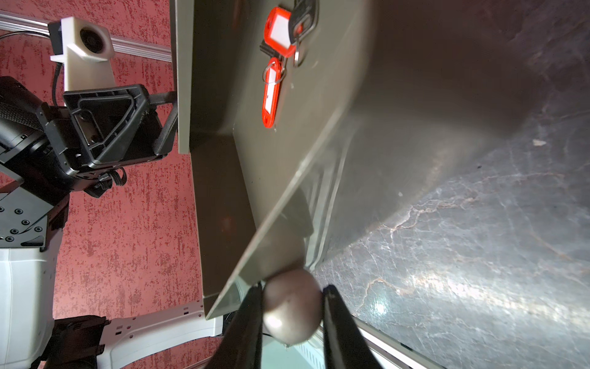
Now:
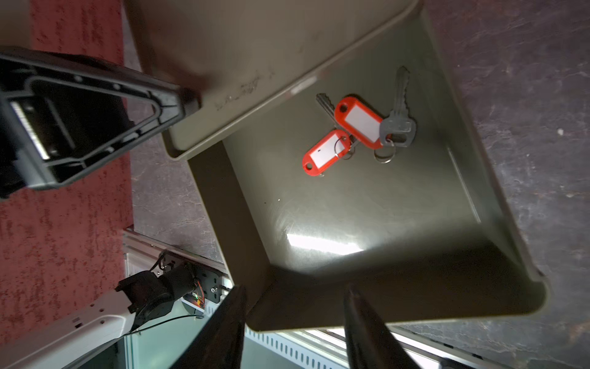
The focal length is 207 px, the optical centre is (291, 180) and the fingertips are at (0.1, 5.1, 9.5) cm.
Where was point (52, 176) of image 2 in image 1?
[92, 155]
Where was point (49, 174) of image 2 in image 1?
[91, 155]
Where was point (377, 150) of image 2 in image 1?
[295, 57]
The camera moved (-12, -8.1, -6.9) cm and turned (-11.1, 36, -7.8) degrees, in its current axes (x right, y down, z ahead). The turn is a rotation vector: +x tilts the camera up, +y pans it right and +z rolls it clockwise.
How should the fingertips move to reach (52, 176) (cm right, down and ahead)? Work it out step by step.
Same point in image 1: (92, 155)
Lens distortion: small
With the camera's turn undone = (92, 155) rotated by (11.1, -36, 7.8) degrees = (-1050, -231)
Shift in x = -1050 - 52 = -1102 px
Pixels from centre = -1050 - 291 = -1341 px
Depth = (focal length * move right - pixels from centre * move ahead) / shift = (207 * (-12) - (-1341) * (-6.9)) / (-1102) = (-2484 - 9252.9) / (-1102) = -11736.9 / (-1102) = 10.7 cm
Right of the camera = (x - centre x) * depth / focal length = (52 - 291) * 10.7 / 207 = -12.4 cm
Down from the camera = (y - centre y) * depth / focal length = (176 - 180) * 10.7 / 207 = -0.2 cm
From the fingertips = (right, down, depth) - fingertips = (-12.4, -0.2, 10.7) - (0.1, 5.1, 9.5) = (-12.5, -5.3, 1.2) cm
Between the fingers? no
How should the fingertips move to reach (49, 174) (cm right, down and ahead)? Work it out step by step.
Same point in image 1: (91, 155)
Lens distortion: small
With the camera's turn undone = (91, 155) rotated by (11.1, -36, 7.8) degrees = (-1074, -237)
Shift in x = -1074 - 49 = -1123 px
Pixels from centre = -1074 - 291 = -1365 px
Depth = (focal length * move right - pixels from centre * move ahead) / shift = (207 * (-12) - (-1365) * (-6.9)) / (-1123) = (-2484 - 9418.5) / (-1123) = -11902.5 / (-1123) = 10.6 cm
Right of the camera = (x - centre x) * depth / focal length = (49 - 291) * 10.6 / 207 = -12.4 cm
Down from the camera = (y - centre y) * depth / focal length = (174 - 180) * 10.6 / 207 = -0.3 cm
From the fingertips = (right, down, depth) - fingertips = (-12.4, -0.3, 10.6) - (0.1, 5.1, 9.5) = (-12.5, -5.4, 1.1) cm
Between the fingers? no
